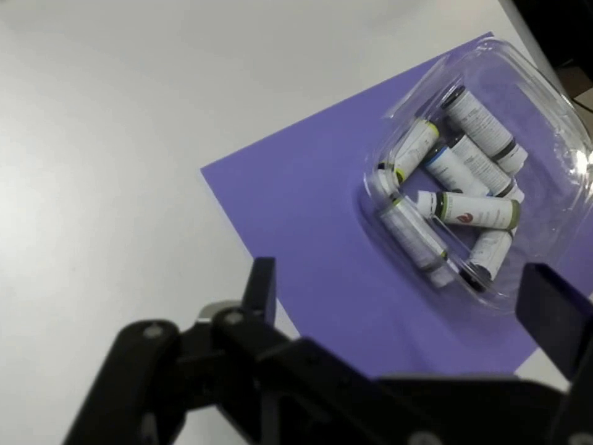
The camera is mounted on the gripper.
- the spot at pixel (x=261, y=266) observed depth: 148mm
- camera range to the table at (x=71, y=217): 286mm
- the spot at pixel (x=133, y=130) range from camera: 311mm
- lens-to-purple mat at (x=299, y=204) distance: 333mm
- closer: the spot at pixel (x=101, y=379) or the spot at pixel (x=390, y=149): the spot at pixel (x=101, y=379)
- the spot at pixel (x=170, y=94) depth: 325mm
- the spot at pixel (x=112, y=59) depth (from camera): 319mm
- the spot at pixel (x=50, y=161) depth: 291mm
